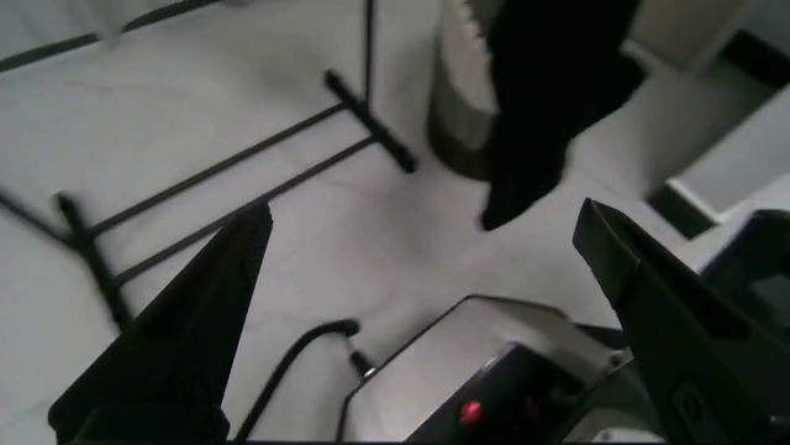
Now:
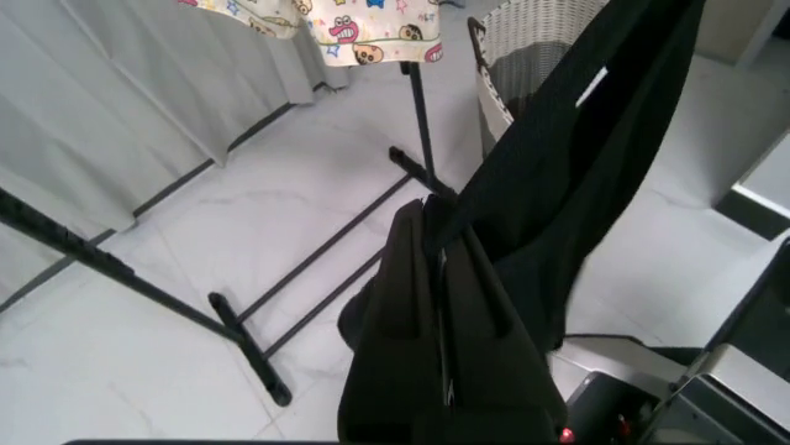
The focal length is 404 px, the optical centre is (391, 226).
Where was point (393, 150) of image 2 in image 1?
[330, 73]
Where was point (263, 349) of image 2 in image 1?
[116, 272]
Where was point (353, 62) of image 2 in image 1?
out of view
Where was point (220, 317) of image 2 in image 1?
[68, 223]
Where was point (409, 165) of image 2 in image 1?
[345, 93]
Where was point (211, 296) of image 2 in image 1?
[61, 196]
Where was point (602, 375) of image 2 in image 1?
[521, 347]
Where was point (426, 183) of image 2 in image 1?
[361, 118]
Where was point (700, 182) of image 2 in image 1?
[636, 174]
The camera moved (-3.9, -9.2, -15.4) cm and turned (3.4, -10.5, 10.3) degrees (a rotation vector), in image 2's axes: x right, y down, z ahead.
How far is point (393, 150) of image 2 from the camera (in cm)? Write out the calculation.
Match in image 1: (330, 73)
Lens distortion: small
Corrected for the turn = (330, 73) rotated by (-3.4, 10.5, -10.3) degrees = (381, 108)
Shift in y = 108 - 150 = -42 px
Pixels from centre = 108 - 226 = -118 px
Depth = (focal length * move down - pixels from centre * move ahead) / shift = (404 * (-9.2) - (-118) * (-15.4)) / (-42) = (-3716.8 - 1817.2) / (-42) = -5534 / (-42) = 131.8 cm
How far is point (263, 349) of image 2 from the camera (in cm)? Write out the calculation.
Match in image 1: (116, 272)
Lens distortion: small
Corrected for the turn = (116, 272) rotated by (-3.4, 10.5, -10.3) degrees = (224, 329)
Shift in x = 224 - 263 = -39 px
Pixels from centre = 224 - 391 = -167 px
Depth = (focal length * move right - pixels from centre * move ahead) / shift = (404 * (-3.9) - (-167) * (-15.4)) / (-39) = (-1575.6 - 2571.8) / (-39) = -4147.4 / (-39) = 106.3 cm
